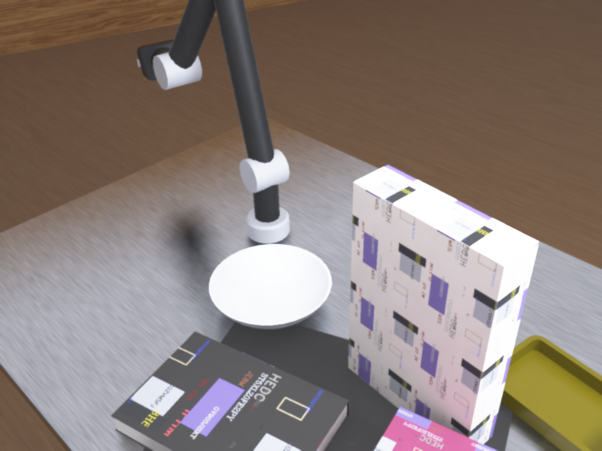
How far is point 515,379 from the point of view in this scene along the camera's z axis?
0.830 meters

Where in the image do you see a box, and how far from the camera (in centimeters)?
[434, 301], 66.2 centimeters

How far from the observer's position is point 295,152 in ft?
4.342

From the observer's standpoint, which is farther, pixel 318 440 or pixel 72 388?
pixel 72 388

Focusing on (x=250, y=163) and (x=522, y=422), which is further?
(x=250, y=163)

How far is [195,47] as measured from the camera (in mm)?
994

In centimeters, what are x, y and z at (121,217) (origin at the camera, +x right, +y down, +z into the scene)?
(-31.8, -1.4, 114.9)

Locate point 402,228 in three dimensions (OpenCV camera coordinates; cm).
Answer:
(10.2, 0.3, 65.4)

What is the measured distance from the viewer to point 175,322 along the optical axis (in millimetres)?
933

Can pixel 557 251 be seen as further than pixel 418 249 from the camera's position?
Yes

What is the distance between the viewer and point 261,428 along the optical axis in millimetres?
748

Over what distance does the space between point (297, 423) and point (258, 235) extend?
1.264 feet

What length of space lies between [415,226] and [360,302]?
0.165 metres

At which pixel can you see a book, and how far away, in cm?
(228,405), 77.6 cm

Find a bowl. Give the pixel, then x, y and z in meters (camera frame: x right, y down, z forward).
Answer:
[270, 286], at (-0.046, 0.092, 0.985)

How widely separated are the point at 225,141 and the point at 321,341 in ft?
1.999

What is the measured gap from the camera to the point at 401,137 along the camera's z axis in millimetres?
2647

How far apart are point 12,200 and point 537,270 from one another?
1.940 m

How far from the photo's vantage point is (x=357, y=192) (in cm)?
68.8

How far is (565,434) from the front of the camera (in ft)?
2.420
